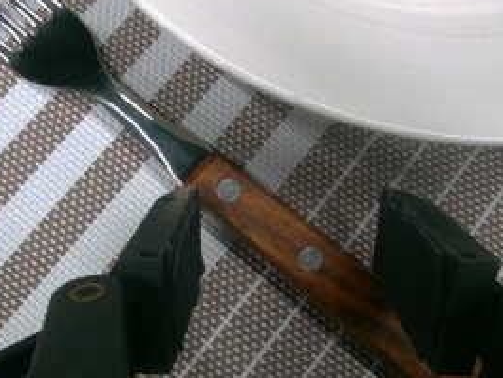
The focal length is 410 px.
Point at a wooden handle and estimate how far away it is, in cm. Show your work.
Location: (338, 285)
Edges: (328, 315), (368, 272)
Size in the image = sqrt((368 - 328)^2 + (315 - 272)^2) = 59 px
True size ≈ 1.3 cm
Distance = focal length * true size / size in the image = 410 * 1.3 / 59 = 9.0 cm
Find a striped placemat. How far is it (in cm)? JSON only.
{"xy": [8, 187], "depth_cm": 11.7}
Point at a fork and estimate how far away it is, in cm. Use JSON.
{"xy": [42, 44], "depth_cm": 12.0}
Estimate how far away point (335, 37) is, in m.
0.094
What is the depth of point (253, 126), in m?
0.121
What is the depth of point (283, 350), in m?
0.114
